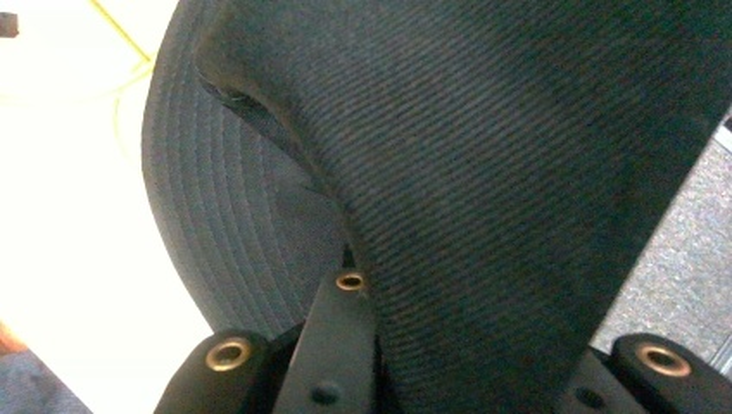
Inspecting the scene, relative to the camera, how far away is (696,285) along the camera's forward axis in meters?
1.033

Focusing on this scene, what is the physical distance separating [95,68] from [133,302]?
0.237m

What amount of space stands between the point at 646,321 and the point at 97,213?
4.095ft

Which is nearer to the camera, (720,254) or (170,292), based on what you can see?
(170,292)

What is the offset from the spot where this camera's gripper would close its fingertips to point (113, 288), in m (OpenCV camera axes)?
(-0.236, 0.068, 0.224)

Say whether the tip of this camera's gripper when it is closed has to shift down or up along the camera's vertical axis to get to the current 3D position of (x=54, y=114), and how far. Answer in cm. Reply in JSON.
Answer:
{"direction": "up", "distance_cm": 9.6}

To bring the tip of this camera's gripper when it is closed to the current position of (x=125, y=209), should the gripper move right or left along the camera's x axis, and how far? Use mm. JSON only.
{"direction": "left", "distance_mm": 234}

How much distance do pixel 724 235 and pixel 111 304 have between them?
1443 mm

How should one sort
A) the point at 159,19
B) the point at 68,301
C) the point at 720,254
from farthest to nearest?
the point at 720,254 > the point at 159,19 > the point at 68,301

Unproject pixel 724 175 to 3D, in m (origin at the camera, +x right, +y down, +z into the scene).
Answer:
(1.049, -0.092, 1.091)

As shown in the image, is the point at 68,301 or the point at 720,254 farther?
the point at 720,254

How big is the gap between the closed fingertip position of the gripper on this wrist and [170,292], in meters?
0.301

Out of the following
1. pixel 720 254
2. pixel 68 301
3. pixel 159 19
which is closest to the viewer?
pixel 68 301

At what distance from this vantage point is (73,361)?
1.062 ft

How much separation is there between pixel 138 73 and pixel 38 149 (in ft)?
0.384

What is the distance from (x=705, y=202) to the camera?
3.526 ft

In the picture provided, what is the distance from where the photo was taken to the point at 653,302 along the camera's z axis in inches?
40.17

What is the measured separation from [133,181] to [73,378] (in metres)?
0.178

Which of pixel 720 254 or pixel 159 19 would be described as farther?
pixel 720 254

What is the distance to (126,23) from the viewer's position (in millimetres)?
384

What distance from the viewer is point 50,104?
0.364 meters

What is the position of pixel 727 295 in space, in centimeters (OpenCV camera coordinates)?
(99.9, 24.7, 103.1)

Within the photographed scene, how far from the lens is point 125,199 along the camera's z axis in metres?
0.351

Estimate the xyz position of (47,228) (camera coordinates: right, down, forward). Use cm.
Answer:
(-29.3, 2.0, 34.3)

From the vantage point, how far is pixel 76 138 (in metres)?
0.359

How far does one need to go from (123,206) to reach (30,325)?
126mm

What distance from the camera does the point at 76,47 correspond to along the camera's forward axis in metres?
0.376
